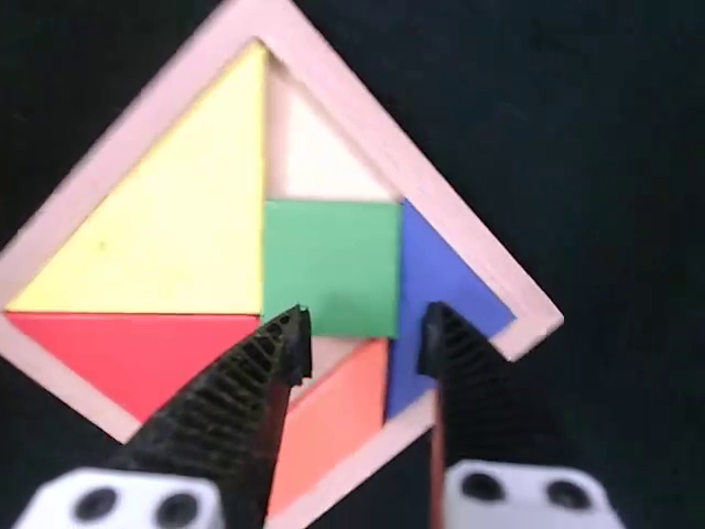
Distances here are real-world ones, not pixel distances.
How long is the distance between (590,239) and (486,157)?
0.04m

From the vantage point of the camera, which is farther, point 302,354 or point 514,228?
point 514,228

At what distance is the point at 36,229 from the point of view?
0.13m

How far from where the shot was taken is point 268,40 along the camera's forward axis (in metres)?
0.12

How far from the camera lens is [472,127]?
5.33 inches

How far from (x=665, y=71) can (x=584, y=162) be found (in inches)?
1.21

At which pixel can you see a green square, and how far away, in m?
[331, 265], 0.138 m

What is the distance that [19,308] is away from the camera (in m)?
0.14

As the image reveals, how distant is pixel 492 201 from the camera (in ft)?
0.47

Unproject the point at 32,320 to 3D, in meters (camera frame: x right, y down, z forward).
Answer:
(-0.088, 0.018, 0.141)

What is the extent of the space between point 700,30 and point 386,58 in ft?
0.27

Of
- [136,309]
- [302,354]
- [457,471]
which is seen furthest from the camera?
[136,309]

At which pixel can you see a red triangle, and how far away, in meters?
(122, 353), 0.147 meters

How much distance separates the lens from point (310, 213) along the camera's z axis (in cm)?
13.4

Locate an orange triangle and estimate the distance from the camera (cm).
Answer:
(331, 424), 15.9 cm

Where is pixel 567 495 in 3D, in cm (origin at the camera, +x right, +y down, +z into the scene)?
(3.3, 3.6, 7.6)

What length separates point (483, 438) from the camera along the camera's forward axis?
0.286 feet

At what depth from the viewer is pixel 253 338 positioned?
11.4 centimetres

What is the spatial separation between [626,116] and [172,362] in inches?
5.75

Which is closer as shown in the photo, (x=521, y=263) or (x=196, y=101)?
(x=196, y=101)

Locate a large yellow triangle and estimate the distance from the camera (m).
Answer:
(176, 231), 0.137 m
